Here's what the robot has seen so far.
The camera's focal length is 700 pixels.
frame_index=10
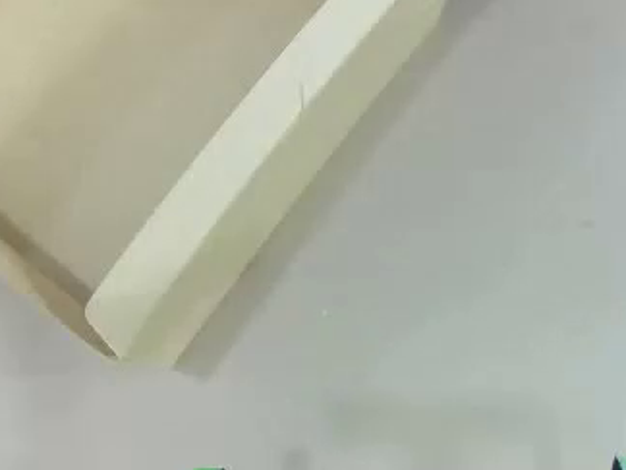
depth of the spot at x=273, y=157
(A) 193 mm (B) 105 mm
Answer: (A) 193 mm
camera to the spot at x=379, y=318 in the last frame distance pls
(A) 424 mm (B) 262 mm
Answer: (B) 262 mm
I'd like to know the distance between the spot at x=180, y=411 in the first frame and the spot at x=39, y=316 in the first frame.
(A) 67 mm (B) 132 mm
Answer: (A) 67 mm
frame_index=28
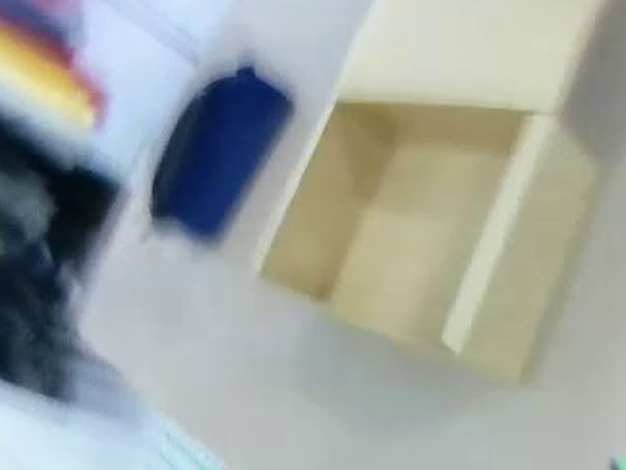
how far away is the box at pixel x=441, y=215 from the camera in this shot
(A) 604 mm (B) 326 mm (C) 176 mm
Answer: (A) 604 mm
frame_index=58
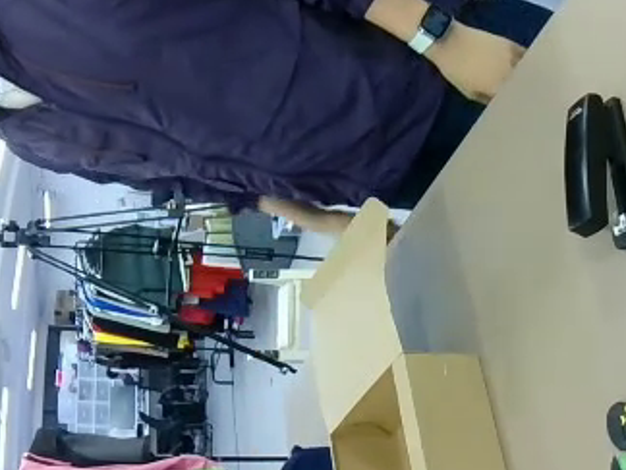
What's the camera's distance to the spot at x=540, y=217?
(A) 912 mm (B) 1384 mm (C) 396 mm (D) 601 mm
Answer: (D) 601 mm
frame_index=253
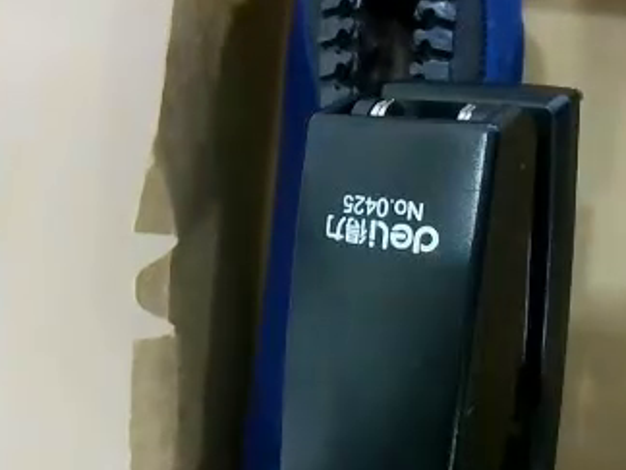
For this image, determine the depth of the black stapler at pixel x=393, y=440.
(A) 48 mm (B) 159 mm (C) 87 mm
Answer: (C) 87 mm
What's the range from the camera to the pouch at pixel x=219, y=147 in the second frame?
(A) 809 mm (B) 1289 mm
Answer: (A) 809 mm
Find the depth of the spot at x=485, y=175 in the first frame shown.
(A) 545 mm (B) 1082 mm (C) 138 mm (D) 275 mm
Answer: (D) 275 mm
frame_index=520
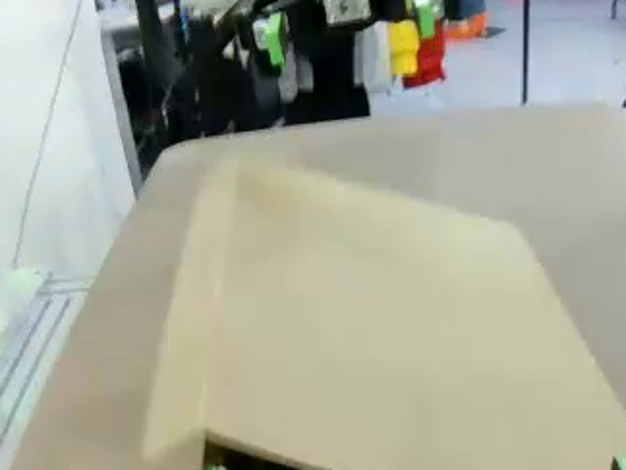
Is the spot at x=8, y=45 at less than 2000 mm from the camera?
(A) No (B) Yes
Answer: (B) Yes
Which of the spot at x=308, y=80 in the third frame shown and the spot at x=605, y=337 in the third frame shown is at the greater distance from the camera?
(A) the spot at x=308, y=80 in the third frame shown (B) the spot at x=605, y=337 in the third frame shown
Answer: (A) the spot at x=308, y=80 in the third frame shown
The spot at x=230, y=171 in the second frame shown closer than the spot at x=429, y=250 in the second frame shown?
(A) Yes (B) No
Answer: (B) No
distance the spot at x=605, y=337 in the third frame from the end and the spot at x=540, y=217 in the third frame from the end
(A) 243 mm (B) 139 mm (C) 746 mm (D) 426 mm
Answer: (B) 139 mm
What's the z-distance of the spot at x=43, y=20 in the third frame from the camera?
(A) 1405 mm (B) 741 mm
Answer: (B) 741 mm
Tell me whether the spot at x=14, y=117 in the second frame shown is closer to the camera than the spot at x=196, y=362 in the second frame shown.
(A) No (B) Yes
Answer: (A) No
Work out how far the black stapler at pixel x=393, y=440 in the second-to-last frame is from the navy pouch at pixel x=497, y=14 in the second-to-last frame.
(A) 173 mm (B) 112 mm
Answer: (B) 112 mm
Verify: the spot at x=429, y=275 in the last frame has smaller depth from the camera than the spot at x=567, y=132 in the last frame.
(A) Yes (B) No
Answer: (A) Yes
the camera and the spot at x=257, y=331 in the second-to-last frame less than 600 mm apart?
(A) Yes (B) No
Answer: (A) Yes
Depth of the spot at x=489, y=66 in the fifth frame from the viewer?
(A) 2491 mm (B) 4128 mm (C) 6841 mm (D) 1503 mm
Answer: (B) 4128 mm
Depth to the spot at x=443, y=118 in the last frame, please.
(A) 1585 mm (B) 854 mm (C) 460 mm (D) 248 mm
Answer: (B) 854 mm
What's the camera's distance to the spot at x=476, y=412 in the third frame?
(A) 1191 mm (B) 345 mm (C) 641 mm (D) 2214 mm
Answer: (C) 641 mm
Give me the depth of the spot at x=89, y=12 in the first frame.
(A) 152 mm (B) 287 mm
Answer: (B) 287 mm
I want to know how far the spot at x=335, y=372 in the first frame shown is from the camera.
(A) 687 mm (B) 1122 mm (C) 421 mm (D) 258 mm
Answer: (D) 258 mm
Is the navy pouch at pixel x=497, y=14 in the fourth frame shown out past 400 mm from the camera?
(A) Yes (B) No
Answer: (B) No
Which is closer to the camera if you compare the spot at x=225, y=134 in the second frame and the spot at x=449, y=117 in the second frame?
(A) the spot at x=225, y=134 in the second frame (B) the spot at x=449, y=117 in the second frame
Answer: (B) the spot at x=449, y=117 in the second frame
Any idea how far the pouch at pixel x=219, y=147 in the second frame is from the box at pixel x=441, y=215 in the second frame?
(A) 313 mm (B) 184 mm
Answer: (A) 313 mm
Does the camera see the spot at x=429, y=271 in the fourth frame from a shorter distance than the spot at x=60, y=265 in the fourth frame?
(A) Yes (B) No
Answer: (A) Yes
